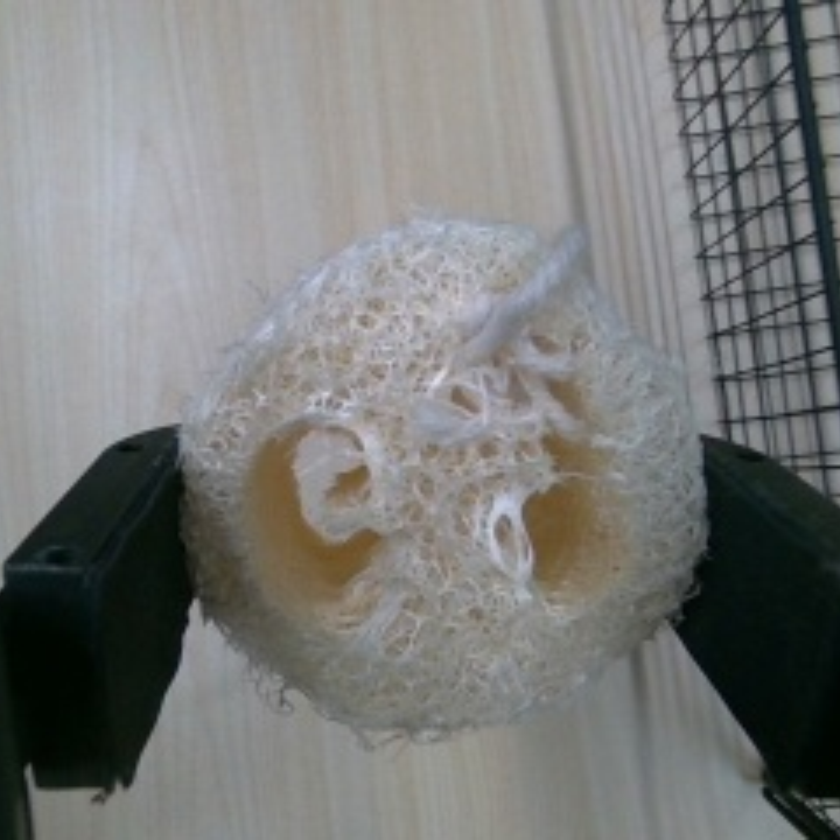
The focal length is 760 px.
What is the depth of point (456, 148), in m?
0.251
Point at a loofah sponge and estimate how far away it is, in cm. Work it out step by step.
Position in the image: (442, 481)
Edge pixels: (235, 642), (631, 337)
Size in pixels = √((631 − 235)² + (642 − 337)²) = 500 px
Physical size ≈ 5.6 cm
Depth = focal length × physical size / size in pixels = 760 × 5.6 / 500 = 8.5 cm
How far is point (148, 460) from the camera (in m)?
0.087
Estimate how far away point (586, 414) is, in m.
0.082
